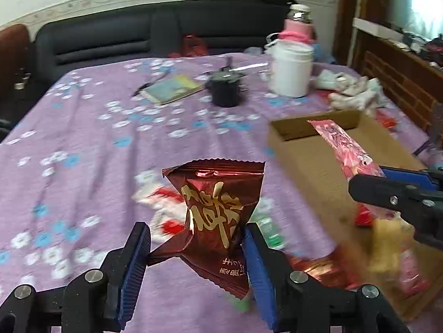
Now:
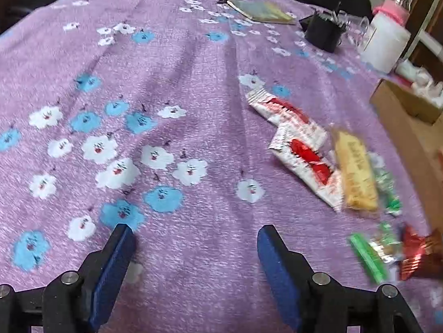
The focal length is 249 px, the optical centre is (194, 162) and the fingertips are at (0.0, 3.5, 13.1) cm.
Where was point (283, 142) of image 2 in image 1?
[156, 227]
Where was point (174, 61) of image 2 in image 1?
[92, 178]
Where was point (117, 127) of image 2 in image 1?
[60, 240]
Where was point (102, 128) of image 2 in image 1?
[53, 242]
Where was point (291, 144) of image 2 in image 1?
[163, 226]
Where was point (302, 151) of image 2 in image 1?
[171, 229]
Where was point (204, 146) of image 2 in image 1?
[109, 241]
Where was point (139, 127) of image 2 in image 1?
[72, 237]
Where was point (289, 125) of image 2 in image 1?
[164, 210]
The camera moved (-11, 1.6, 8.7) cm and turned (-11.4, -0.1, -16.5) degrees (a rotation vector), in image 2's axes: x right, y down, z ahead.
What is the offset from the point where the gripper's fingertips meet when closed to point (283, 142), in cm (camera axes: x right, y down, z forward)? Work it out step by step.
Same point in image 1: (156, 227)
Lens distortion: small
Without the rotation = (156, 227) rotated by (11.4, 0.1, 16.5) degrees = (148, 164)
Disparity in x = 148 - 283 = -135 px
Pixels from centre = 148 - 194 = -46 px
Depth = (focal length × move right - pixels from centre × move ahead) / disparity = (249 × (-11) - (-46) × 8.7) / (-135) = (-2739 - (-400.2)) / (-135) = -2338.8 / (-135) = 17.3 cm
Right of the camera ≈ 6.4 cm
Down from the camera ≈ -1.5 cm
Offset = (right, down, depth) - fingertips = (6.4, -1.5, 17.3) - (0.0, 3.5, 13.1) = (6.4, -5.0, 4.2) cm
If I closed now, would that point be between the fingertips? no
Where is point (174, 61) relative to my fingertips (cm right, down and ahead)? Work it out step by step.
Same point in image 1: (92, 178)
Lens distortion: too large to triangulate
Depth by eye ≈ 22.3 cm
Right of the camera ≈ -1.9 cm
Down from the camera ≈ -9.6 cm
Offset = (right, down, depth) - fingertips = (-1.9, -9.6, 22.3) - (0.0, 3.5, 13.1) = (-1.9, -13.1, 9.2) cm
If I closed now, would that point be between the fingertips? no
